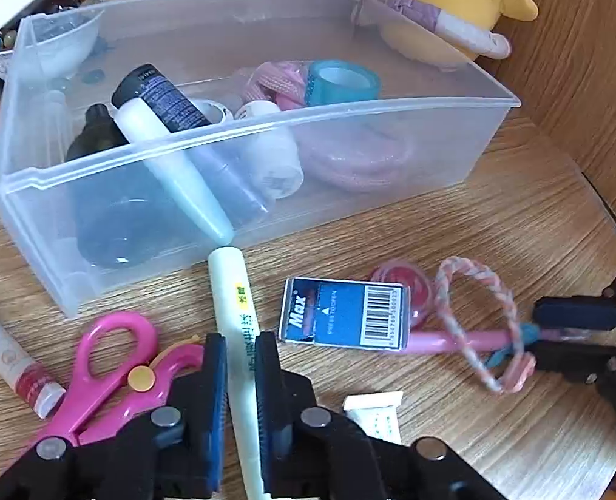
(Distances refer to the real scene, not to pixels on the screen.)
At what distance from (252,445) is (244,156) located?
0.315 feet

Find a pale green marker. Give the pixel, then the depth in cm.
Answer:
(242, 374), 12.4 cm

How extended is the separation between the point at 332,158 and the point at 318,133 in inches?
0.72

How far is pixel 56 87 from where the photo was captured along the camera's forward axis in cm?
18.6

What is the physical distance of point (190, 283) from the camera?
0.510 ft

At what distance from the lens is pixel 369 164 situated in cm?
16.4

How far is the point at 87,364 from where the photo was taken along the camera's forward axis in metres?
0.12

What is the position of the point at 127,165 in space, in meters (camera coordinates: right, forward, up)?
(-0.049, 0.093, 0.024)

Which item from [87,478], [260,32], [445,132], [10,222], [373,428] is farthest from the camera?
[260,32]

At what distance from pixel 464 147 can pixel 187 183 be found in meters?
0.16

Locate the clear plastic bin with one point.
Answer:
(242,131)

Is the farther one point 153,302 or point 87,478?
point 153,302

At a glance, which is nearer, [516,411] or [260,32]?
[516,411]

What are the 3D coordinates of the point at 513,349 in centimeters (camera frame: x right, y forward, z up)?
(10.2, 15.8, -4.7)

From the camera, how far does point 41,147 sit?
134 millimetres

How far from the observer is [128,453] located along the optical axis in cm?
6.0

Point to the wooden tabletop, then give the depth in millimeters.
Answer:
(487, 435), 142 millimeters

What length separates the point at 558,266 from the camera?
22.1 cm

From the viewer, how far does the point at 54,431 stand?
0.321 ft

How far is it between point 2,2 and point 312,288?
0.897 feet
